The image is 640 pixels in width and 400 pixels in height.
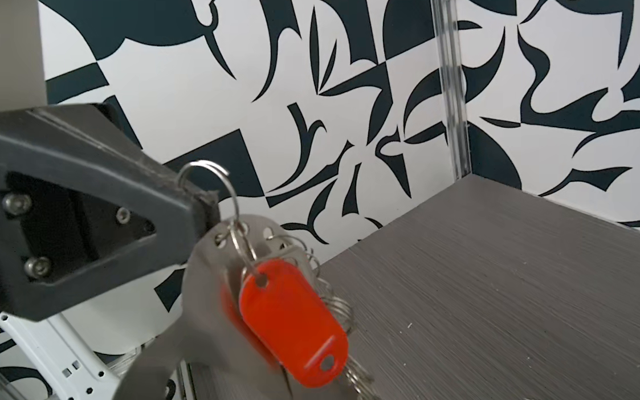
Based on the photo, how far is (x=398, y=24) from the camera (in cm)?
79.1

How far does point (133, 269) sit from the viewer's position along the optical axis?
4.77 inches

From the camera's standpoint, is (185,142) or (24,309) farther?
(185,142)

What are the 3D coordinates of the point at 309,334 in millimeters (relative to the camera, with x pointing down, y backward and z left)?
(34, -101, 3)

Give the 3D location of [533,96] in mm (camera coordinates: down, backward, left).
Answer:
(-177, -719, -392)

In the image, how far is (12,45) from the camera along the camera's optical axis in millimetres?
142

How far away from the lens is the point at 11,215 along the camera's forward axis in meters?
0.121

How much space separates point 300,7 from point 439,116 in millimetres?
398

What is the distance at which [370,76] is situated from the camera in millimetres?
796

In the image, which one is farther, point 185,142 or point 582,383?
point 185,142

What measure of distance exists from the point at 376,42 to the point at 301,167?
277 millimetres

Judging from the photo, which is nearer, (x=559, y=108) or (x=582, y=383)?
(x=582, y=383)

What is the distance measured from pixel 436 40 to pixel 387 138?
218 mm

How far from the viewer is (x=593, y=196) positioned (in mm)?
687

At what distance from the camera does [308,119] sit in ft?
2.507

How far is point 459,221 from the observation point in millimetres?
769

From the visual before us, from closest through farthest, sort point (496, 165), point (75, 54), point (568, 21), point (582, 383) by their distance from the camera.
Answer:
point (582, 383) → point (75, 54) → point (568, 21) → point (496, 165)

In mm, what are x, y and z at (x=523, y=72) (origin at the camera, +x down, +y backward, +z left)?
(-217, -718, -372)

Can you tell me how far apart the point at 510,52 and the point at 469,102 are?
6.00 inches

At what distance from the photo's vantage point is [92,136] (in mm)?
129

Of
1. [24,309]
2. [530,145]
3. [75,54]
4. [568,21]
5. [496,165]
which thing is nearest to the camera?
[24,309]

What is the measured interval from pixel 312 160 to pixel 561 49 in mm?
465

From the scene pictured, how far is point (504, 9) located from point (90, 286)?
78.5 centimetres
